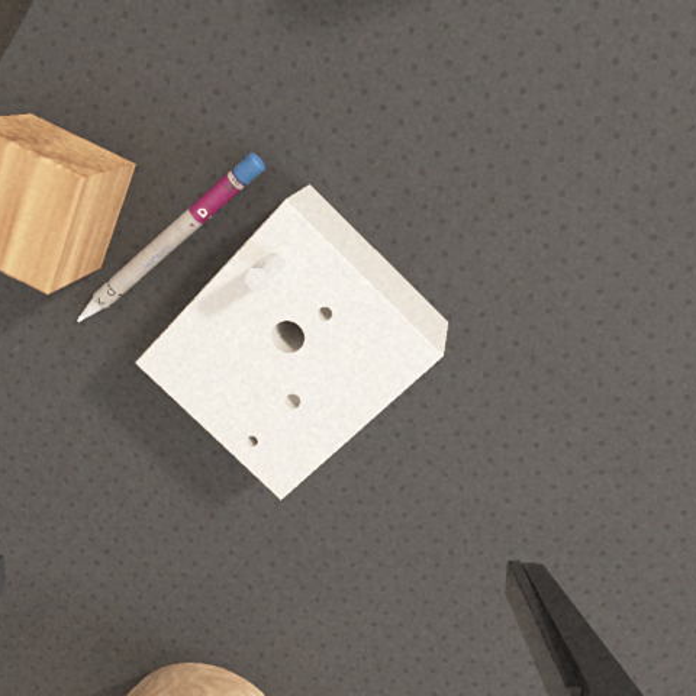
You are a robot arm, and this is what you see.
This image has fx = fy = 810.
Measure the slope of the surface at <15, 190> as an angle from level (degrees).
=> 0°
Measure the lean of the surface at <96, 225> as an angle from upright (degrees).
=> 0°
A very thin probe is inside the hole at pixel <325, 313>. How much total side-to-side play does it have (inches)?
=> 0.2 inches
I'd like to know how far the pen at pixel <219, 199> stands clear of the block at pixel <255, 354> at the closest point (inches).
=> 0.7 inches
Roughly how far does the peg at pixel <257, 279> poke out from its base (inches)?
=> 1.0 inches
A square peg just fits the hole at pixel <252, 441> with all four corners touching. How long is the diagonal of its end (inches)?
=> 0.2 inches
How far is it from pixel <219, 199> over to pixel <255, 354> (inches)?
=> 2.7 inches
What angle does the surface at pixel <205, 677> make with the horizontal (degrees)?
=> 78°
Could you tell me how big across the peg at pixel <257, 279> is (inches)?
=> 0.3 inches
